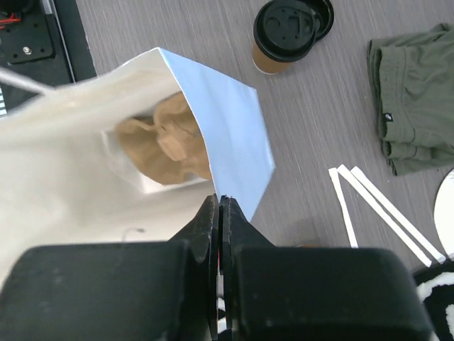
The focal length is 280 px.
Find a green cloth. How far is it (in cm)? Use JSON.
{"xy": [410, 67], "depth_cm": 46.9}
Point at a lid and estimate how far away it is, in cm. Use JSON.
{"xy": [284, 28], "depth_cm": 37.3}
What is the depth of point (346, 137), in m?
0.49
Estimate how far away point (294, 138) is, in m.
0.48
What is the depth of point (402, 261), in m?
0.49
